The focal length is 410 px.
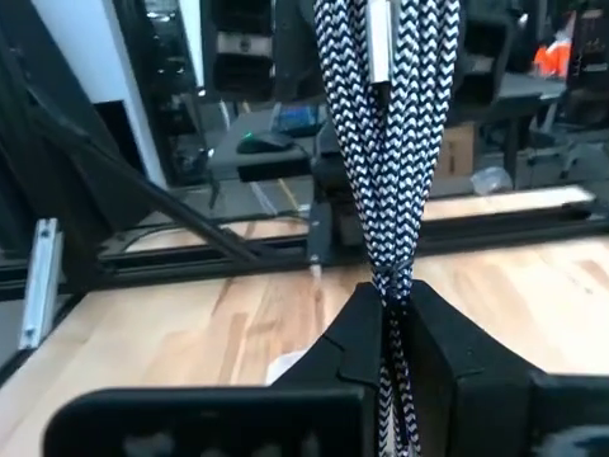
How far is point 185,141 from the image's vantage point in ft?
11.771

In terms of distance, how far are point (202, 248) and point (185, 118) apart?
317.5 cm

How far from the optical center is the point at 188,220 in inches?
21.05

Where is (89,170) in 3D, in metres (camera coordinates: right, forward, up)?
(-0.252, 0.515, 0.068)

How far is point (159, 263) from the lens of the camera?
60.1 centimetres

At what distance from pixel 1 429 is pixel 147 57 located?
3459 mm

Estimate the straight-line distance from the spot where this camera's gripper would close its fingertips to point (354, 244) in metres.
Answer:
0.441

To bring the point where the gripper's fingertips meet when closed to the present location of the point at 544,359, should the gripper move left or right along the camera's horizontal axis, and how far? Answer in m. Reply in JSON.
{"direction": "right", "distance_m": 0.194}

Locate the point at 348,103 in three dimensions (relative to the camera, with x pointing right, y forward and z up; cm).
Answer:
(1.0, 8.7, 2.7)

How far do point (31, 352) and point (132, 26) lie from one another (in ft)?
11.110

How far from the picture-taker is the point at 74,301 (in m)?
0.564

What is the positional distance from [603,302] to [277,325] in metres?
0.350

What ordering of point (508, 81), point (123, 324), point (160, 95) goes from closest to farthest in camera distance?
1. point (123, 324)
2. point (508, 81)
3. point (160, 95)

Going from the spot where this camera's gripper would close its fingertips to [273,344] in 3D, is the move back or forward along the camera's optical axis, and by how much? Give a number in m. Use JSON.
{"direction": "forward", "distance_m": 0.318}

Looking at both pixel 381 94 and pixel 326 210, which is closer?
pixel 381 94

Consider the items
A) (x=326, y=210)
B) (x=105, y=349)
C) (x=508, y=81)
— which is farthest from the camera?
(x=508, y=81)

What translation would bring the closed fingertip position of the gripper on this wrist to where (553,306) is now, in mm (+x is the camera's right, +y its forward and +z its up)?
(241, 299, -64)

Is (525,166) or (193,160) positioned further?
(193,160)

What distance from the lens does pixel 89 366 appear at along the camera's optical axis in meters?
0.439

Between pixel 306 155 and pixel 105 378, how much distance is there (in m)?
0.576

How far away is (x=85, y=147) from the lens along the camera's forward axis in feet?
1.626

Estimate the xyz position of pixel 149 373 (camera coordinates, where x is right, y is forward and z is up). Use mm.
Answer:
(-149, 415, -141)

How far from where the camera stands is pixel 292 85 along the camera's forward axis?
23.3 cm

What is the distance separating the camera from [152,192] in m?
0.521

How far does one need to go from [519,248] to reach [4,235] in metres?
2.879

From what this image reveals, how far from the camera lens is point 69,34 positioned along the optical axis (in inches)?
120.16
